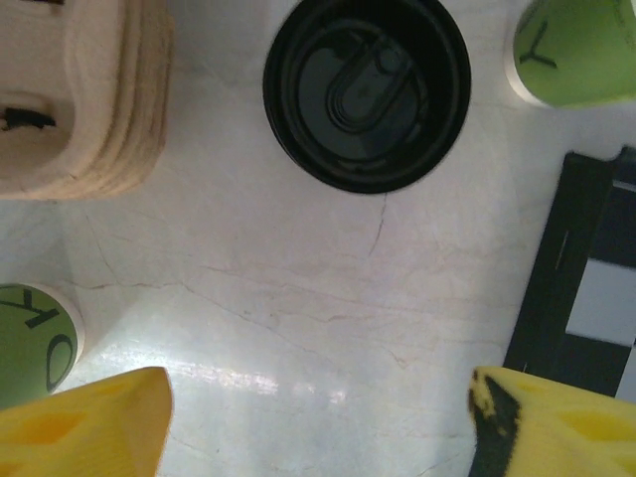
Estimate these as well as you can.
[request] How far are you from the takeout coffee at [366, 88]? Measure from the fingertips. (Unit: meters)
[reply] 0.142 m.
